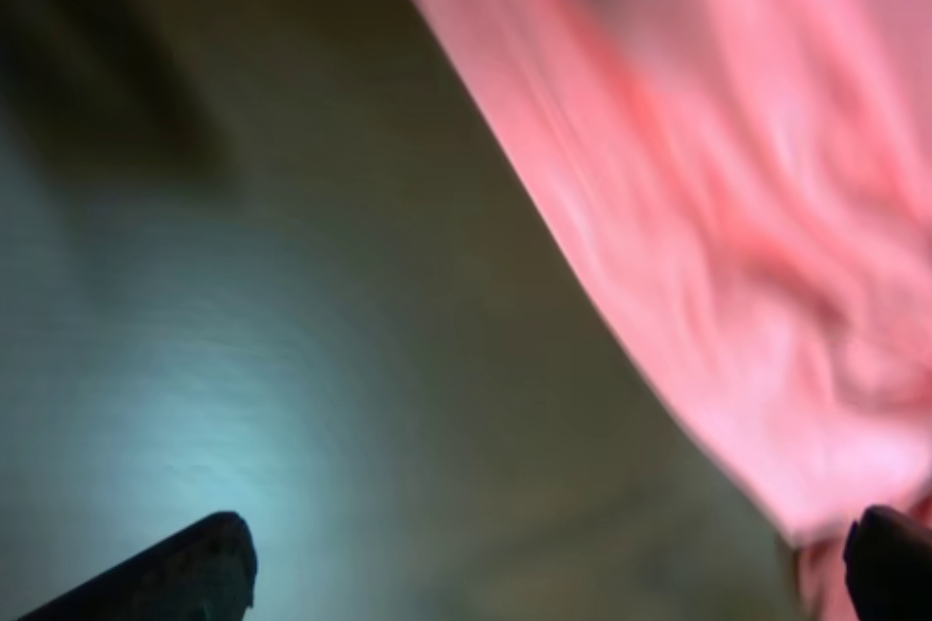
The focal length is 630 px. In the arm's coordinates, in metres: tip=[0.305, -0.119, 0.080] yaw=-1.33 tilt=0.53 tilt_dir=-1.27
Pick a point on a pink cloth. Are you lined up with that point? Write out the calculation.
Pink cloth: at (839, 152)
Going straight down, the gripper lands at: (374, 318)
Offset right in the image ≈ 0.175 m
Offset up in the image ≈ 0.030 m
Image right, in the arm's axes = (cos(yaw), sin(yaw)) = (cos(-1.33), sin(-1.33)) = (0.238, -0.971)
Image up, in the arm's axes = (-sin(yaw), cos(yaw)) = (0.971, 0.238)
Move = offset right × image right + offset up × image up = 0.175 × (0.238, -0.971) + 0.030 × (0.971, 0.238) = (0.071, -0.163) m
Goal = tip + move = (0.305, -0.119) + (0.071, -0.163) = (0.376, -0.282) m
Length of the move = √(0.071² + (-0.163)²) = 0.178 m
Lined up (within 0.02 m)? 0.178 ≥ 0.02, so no
